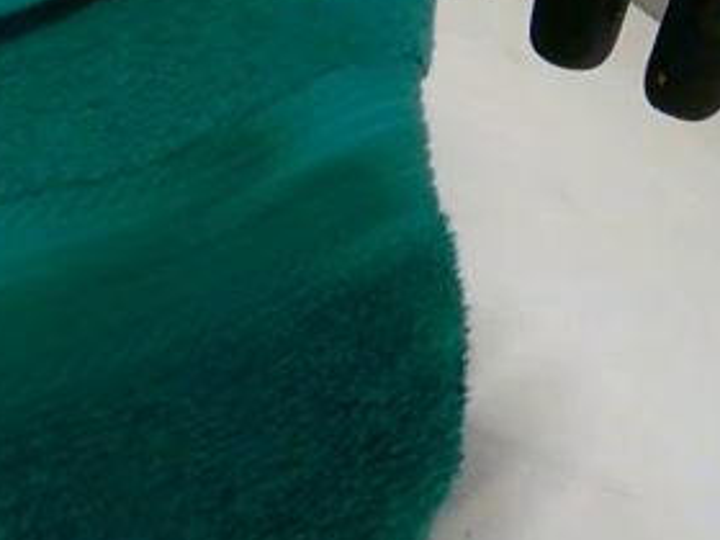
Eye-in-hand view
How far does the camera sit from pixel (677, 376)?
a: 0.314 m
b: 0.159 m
a
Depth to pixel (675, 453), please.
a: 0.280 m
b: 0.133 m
a
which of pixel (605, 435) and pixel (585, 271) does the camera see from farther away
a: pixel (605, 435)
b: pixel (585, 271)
b
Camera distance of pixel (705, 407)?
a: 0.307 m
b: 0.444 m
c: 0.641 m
a
